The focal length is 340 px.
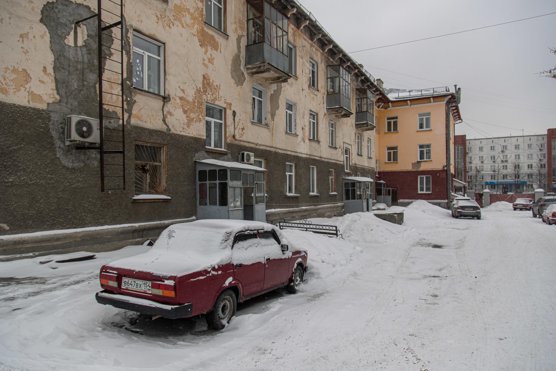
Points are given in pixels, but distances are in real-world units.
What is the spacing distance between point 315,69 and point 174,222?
46.4ft

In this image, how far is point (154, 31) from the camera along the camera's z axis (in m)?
10.0

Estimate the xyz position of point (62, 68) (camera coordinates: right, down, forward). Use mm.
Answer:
(-4937, -2686, 7789)

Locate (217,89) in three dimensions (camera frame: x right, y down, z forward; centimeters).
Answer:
(-218, -348, 1232)

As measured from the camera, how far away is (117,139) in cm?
881

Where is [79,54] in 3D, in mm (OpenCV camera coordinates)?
(-4737, -3122, 8094)

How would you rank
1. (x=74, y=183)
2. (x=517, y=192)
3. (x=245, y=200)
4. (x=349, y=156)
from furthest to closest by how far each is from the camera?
(x=517, y=192) > (x=349, y=156) > (x=245, y=200) > (x=74, y=183)

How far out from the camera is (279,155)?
16141mm

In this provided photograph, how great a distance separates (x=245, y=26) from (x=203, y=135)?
5.45 meters

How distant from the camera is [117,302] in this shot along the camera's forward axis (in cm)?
424

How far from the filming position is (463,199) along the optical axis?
2655cm

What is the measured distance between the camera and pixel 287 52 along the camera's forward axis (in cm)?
1584

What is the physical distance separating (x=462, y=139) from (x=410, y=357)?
7851 cm

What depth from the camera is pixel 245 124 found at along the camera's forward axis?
13.8m

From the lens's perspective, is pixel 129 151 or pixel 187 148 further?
pixel 187 148

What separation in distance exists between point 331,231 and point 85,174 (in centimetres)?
857

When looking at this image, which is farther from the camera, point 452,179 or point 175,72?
point 452,179

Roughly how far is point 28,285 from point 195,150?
6.44 meters

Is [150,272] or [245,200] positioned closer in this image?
[150,272]

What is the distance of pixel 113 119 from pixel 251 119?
6.43 meters

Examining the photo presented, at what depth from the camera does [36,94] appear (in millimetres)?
7383

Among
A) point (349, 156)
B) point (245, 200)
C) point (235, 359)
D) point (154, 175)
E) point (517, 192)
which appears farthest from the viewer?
point (517, 192)

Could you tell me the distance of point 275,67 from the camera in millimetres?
14039
